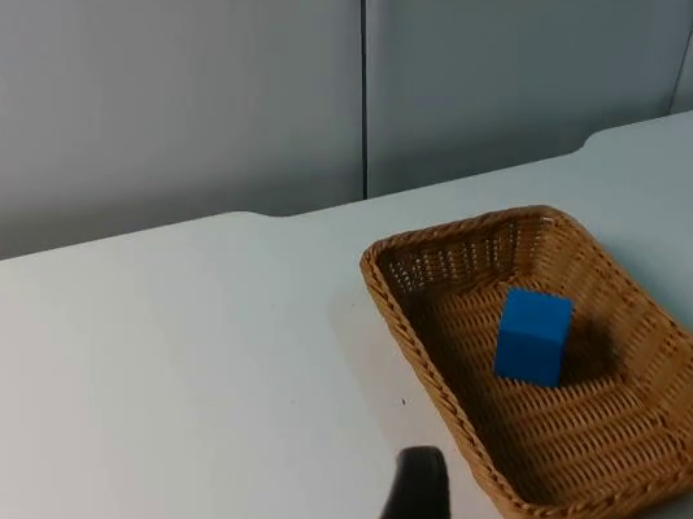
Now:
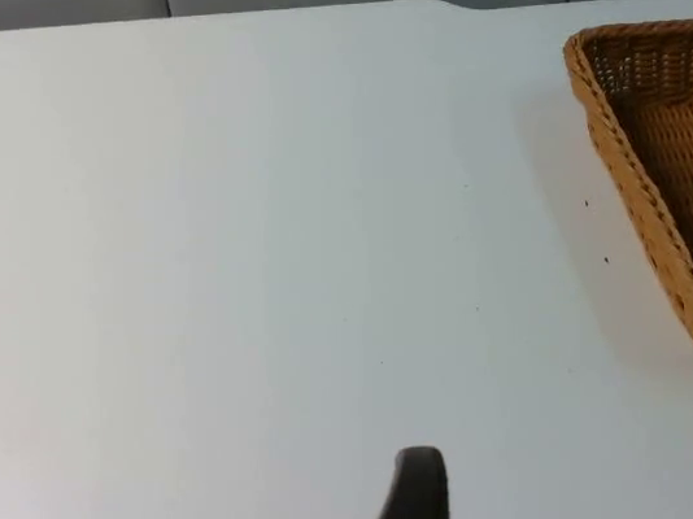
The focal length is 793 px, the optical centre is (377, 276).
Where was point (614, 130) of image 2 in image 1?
[412, 341]
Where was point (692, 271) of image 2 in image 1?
[495, 478]
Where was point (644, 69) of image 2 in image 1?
[433, 266]
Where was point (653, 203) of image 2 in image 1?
[453, 411]
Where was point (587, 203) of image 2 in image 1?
[403, 400]
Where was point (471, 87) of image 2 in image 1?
[286, 298]
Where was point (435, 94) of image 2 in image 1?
[253, 310]
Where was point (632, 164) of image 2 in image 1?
[431, 373]
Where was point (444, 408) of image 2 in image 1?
out of view
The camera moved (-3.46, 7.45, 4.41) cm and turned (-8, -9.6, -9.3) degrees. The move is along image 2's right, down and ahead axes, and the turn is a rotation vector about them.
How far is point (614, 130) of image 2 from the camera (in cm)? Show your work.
Match in image 1: (412, 341)
Lens distortion: small
Without the rotation = (412, 341) rotated by (8, 9.6, 9.3) degrees = (545, 246)
Shift in y = 246 - 130 = 116 px
Pixels from centre = 246 - 276 = -30 px
Depth = (focal length · move down - pixels from centre · move ahead) / shift = (793 · 7.45 - (-30) · 4.41) / 116 = (5907.85 - (-132.3)) / 116 = 6040.15 / 116 = 52.1 cm
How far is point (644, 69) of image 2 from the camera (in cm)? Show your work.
Match in image 1: (433, 266)
Lens distortion: small
Without the rotation = (433, 266) rotated by (8, 9.6, 9.3) degrees = (581, 173)
Shift in y = 173 - 69 = 104 px
Pixels from centre = 173 - 276 = -103 px
Depth = (focal length · move down - pixels from centre · move ahead) / shift = (793 · 7.45 - (-103) · 4.41) / 104 = (5907.85 - (-454.23)) / 104 = 6362.08 / 104 = 61.2 cm
